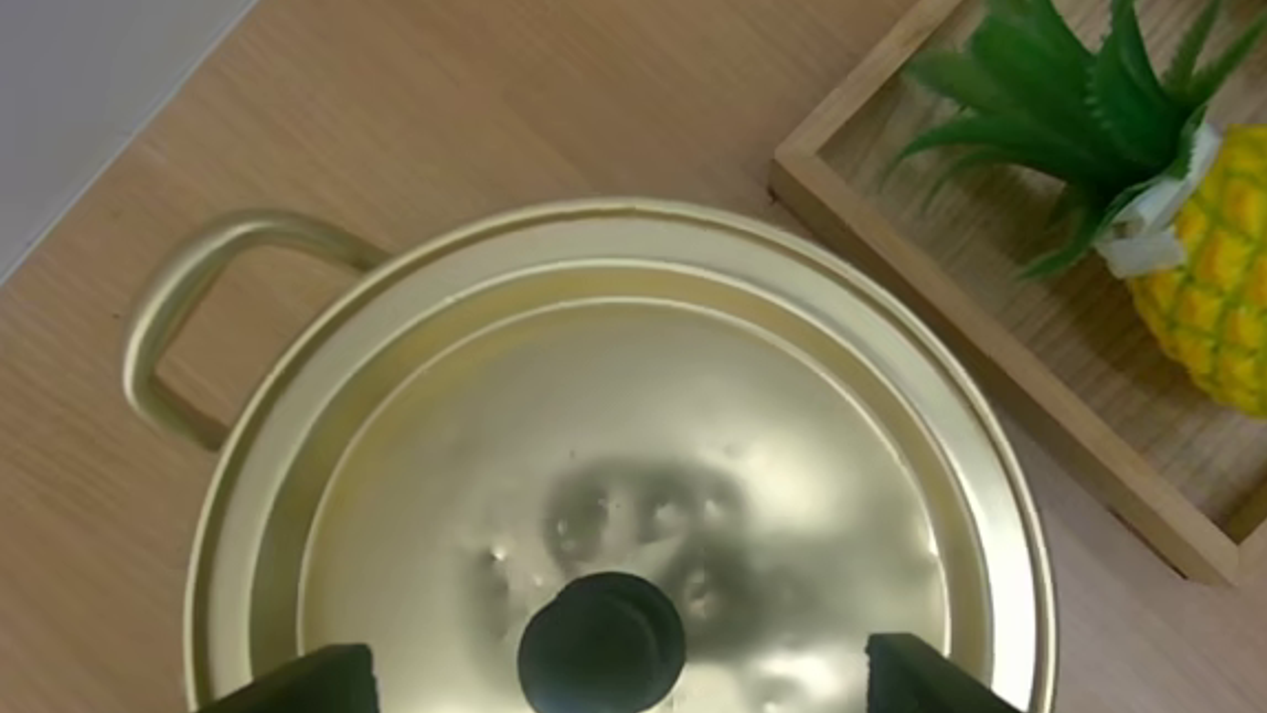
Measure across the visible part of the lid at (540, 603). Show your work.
Physical size ~ 16.7 cm
Edges: (190, 603), (1049, 603)
Size in pixels = 1049 - 190 = 859 px
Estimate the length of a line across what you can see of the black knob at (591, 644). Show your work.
Physical size ~ 2.4 cm
Edges: (549, 602), (652, 705)
Size in pixels = sqrt((652 - 549)**2 + (705 - 602)**2) = 146 px
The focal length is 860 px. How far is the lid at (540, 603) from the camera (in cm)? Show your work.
Depth = focal length * physical size / size in pixels = 860 * 16.7 / 859 = 16.7 cm
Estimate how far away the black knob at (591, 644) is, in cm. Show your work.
Depth = focal length * physical size / size in pixels = 860 * 2.4 / 146 = 14.1 cm
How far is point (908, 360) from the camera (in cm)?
16.5
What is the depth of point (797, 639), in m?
0.166
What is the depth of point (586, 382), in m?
0.171
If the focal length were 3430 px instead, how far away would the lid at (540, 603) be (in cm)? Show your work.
Depth = focal length * physical size / size in pixels = 3430 * 16.7 / 859 = 66.7 cm
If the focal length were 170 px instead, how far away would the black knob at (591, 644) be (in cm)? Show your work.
Depth = focal length * physical size / size in pixels = 170 * 2.4 / 146 = 2.8 cm
